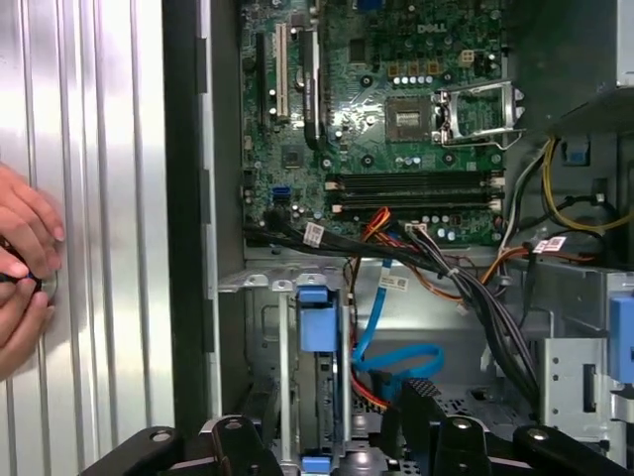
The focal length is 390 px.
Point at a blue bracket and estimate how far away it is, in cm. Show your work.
Pixel: (315, 301)
Edges: (317, 286), (317, 351)
Size in pixels = 351 − 286 = 65 px
Actual size ≈ 4.0 cm
Distance from the camera = focal length × actual size ÷ size in pixels = 390 × 4.0 ÷ 65 = 24.0 cm
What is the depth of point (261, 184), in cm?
37.8
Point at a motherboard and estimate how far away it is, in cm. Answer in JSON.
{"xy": [344, 76], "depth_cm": 37.1}
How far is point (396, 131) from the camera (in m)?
0.366
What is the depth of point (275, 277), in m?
0.247
